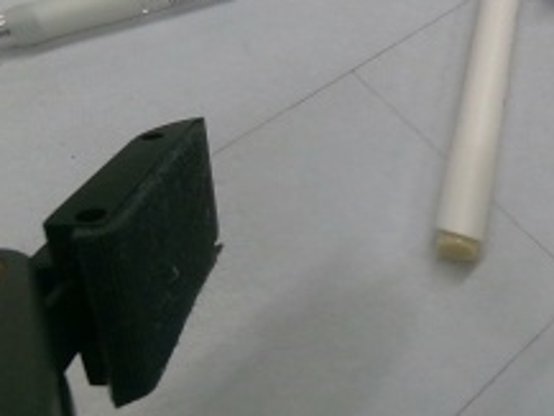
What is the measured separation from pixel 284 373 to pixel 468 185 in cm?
6.6

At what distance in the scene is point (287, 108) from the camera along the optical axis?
0.165 metres

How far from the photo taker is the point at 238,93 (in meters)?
0.170

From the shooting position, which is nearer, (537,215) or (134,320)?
(134,320)

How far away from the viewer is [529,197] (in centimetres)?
14.2

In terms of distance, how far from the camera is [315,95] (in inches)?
6.56

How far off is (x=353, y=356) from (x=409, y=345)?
1.3 centimetres

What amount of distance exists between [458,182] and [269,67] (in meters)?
0.070

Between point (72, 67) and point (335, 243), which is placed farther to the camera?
point (72, 67)

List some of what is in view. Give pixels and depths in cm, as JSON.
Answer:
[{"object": "white stick", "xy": [481, 95], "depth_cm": 15.5}]

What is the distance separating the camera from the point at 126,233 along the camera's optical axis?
0.077 metres

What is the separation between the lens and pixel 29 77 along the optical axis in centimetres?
17.9

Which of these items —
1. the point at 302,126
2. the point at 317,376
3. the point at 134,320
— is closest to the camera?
the point at 134,320

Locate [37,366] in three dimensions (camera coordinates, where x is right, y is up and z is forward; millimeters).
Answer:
(-25, -17, 62)

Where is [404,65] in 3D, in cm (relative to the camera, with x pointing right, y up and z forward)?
(4.0, 4.5, 17.0)

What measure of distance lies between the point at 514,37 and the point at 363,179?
0.073m

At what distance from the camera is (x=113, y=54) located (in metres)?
0.181

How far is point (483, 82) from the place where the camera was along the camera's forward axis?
15.7 cm
